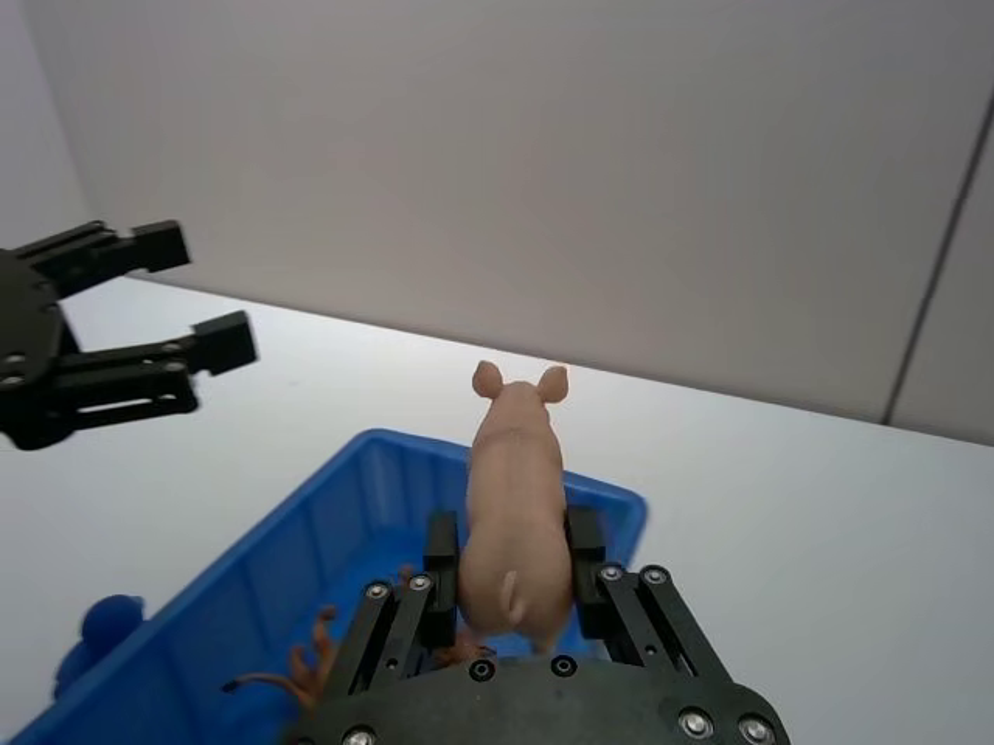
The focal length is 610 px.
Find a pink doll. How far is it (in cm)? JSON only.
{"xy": [519, 503], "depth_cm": 15.5}
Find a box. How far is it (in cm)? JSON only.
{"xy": [356, 466], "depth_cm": 36.5}
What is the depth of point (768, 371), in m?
0.525
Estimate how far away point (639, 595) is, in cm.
13.8
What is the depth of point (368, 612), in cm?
13.1
